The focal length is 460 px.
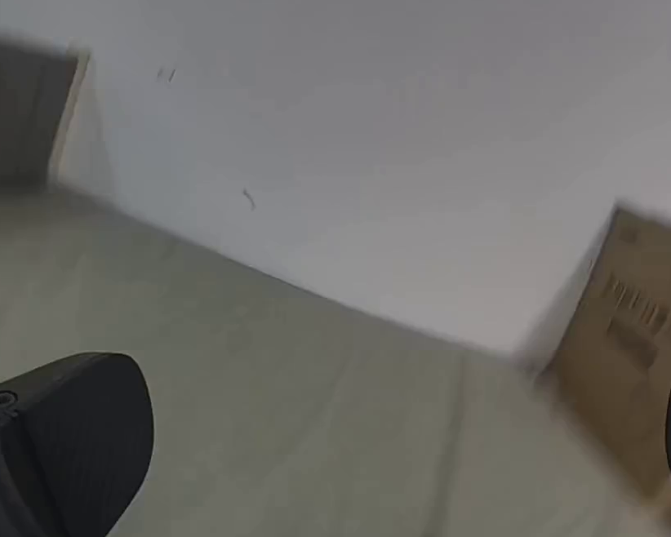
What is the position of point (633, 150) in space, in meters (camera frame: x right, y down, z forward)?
(0.790, -0.279, 1.031)

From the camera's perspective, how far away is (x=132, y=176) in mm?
1176

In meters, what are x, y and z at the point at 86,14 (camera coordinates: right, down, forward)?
(-0.741, -0.658, 1.070)

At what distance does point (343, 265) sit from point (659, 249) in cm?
76.1

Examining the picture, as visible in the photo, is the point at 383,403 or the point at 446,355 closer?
the point at 383,403

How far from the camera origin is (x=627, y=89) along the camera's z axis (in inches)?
38.79

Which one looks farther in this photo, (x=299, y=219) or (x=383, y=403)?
(x=299, y=219)

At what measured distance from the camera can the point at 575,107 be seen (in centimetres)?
101.8

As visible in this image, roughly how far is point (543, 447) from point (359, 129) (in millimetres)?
821

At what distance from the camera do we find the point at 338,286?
120.0cm

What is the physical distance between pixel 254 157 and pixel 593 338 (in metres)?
0.960

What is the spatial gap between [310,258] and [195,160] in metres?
0.388

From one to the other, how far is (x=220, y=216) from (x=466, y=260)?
638mm

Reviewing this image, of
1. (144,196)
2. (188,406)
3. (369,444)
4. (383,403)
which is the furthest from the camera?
(144,196)

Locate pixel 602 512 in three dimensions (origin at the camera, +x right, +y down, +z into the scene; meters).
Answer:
(0.405, 0.435, 0.631)

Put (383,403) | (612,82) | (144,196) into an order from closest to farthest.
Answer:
(383,403) < (612,82) < (144,196)

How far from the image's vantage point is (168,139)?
1142 millimetres

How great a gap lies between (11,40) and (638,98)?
1566 mm

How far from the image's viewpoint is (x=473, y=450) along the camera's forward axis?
0.740m

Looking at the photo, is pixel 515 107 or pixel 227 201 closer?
pixel 515 107

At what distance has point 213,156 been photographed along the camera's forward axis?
1.143 meters

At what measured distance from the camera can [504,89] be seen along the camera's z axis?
3.367 ft

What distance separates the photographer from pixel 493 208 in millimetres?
1112
